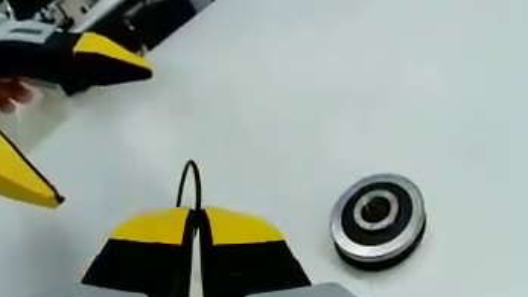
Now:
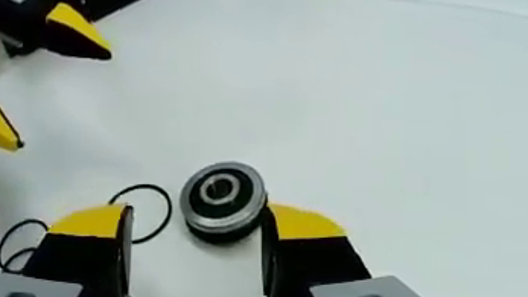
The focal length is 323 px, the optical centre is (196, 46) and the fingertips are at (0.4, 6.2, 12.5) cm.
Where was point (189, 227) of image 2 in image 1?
[343, 257]
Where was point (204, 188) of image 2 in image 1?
[358, 209]
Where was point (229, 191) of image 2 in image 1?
[387, 211]
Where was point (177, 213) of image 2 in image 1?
[325, 242]
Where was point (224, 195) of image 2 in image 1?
[382, 217]
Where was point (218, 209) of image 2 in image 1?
[377, 234]
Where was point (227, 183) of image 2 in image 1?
[384, 202]
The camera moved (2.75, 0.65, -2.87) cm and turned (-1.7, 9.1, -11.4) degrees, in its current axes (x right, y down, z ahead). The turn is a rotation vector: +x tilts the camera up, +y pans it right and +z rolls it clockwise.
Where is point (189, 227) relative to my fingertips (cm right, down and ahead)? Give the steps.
Same point in image 1: (343, 257)
Lens distortion: too large to triangulate
Depth by eye ≈ 14.1 cm
Right of the camera ≈ -0.3 cm
Down from the camera ≈ 8.9 cm
Offset = (right, down, depth) - fingertips = (-0.3, 8.9, 14.1) - (0.4, 6.2, 12.5) = (-0.7, 2.7, 1.6) cm
Between the fingers? no
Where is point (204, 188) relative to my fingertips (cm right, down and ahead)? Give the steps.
Same point in image 1: (358, 209)
Lens distortion: too large to triangulate
Depth by eye ≈ 14.8 cm
Right of the camera ≈ 0.4 cm
Down from the camera ≈ 7.0 cm
Offset = (right, down, depth) - fingertips = (0.4, 7.0, 14.8) - (0.4, 6.2, 12.5) = (0.0, 0.8, 2.3) cm
Between the fingers? no
